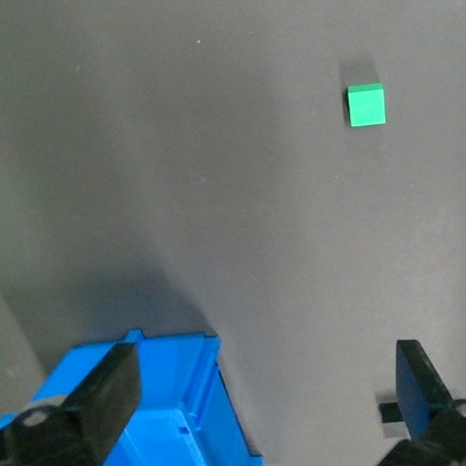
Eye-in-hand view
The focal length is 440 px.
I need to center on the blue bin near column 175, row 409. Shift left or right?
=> left
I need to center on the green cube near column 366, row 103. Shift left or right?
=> right
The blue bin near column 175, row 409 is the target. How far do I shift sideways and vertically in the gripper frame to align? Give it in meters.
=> left: 0.129, down: 0.203
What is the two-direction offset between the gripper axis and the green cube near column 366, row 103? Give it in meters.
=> right: 0.080, up: 0.138
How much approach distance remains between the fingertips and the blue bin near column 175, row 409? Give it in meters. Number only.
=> 0.321
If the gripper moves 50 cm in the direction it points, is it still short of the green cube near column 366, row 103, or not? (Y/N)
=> N.
